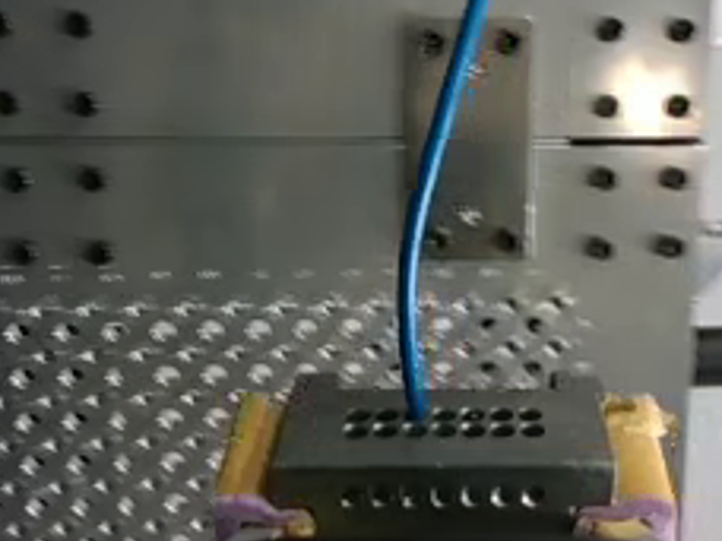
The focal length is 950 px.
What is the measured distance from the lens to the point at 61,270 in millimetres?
409

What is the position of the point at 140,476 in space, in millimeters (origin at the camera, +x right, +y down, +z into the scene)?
(-97, 91, 430)

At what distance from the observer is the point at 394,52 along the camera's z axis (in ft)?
1.277

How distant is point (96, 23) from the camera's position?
1.273ft

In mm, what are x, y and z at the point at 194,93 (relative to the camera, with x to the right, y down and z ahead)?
(-67, -72, 394)

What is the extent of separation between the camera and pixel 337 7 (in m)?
0.386

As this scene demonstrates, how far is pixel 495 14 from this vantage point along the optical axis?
15.20 inches

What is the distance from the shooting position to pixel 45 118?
15.57 inches

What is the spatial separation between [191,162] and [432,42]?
4.34 inches

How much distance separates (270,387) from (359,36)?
0.155 m

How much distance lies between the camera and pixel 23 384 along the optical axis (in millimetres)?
422

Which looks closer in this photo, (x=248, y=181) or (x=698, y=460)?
(x=248, y=181)

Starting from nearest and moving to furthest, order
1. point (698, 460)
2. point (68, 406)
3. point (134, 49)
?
point (134, 49), point (68, 406), point (698, 460)

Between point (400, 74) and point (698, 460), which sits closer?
point (400, 74)

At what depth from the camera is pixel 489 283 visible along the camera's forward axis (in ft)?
1.344

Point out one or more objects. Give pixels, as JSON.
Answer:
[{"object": "dark connector block", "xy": [441, 447]}, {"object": "cable", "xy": [422, 204]}]

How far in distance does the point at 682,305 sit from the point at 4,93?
0.969 feet

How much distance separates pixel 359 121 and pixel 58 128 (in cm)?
12.0
